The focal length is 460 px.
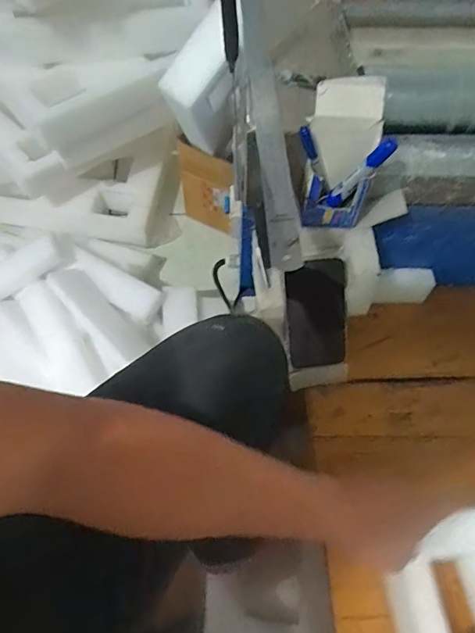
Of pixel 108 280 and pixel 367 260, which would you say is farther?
pixel 108 280

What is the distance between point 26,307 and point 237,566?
0.671m

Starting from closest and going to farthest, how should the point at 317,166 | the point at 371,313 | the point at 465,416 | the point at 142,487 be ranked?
1. the point at 142,487
2. the point at 317,166
3. the point at 465,416
4. the point at 371,313

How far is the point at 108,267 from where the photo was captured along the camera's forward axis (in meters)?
1.035

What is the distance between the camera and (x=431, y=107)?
1.779 feet

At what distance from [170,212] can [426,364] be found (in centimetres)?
81.4

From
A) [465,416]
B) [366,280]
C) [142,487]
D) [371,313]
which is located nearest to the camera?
[142,487]

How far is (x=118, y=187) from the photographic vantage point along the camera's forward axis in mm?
1148

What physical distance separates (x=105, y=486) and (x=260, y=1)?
0.627m

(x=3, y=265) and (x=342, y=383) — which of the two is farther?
(x=3, y=265)

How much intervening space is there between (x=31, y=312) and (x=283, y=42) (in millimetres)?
740

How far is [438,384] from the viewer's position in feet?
2.183

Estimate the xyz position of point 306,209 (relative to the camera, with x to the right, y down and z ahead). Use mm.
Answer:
(80, -124, 529)

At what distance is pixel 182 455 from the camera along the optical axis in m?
0.314

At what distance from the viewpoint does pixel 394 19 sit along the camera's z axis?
697 mm

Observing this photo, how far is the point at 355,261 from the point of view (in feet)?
1.804

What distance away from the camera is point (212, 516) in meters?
0.336

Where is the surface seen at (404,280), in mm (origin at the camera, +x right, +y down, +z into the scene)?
(254, -54, 695)

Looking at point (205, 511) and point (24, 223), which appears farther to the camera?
point (24, 223)

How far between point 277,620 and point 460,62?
82.3 centimetres

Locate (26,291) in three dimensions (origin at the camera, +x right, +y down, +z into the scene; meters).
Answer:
(-0.457, -0.055, 0.991)

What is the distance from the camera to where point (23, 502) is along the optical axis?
0.288m

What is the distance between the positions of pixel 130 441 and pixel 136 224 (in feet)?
3.088
